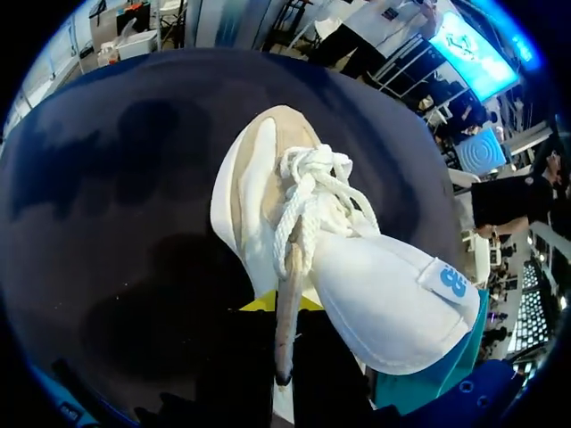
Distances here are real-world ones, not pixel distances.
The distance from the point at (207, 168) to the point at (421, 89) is 357.5 cm.
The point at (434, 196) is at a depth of 40.4 cm.
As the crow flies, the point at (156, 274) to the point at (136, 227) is 5.5 cm.
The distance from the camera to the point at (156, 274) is 15.7 cm.
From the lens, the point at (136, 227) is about 15.8 cm away.
